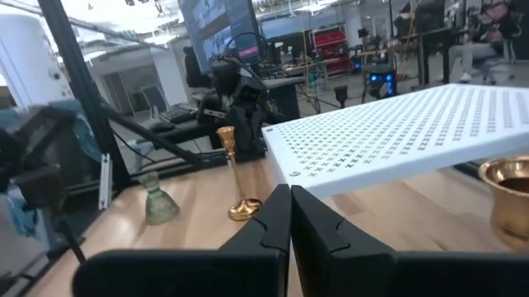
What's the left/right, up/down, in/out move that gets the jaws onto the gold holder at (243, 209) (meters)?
left 0.051, down 0.217, forward 0.324

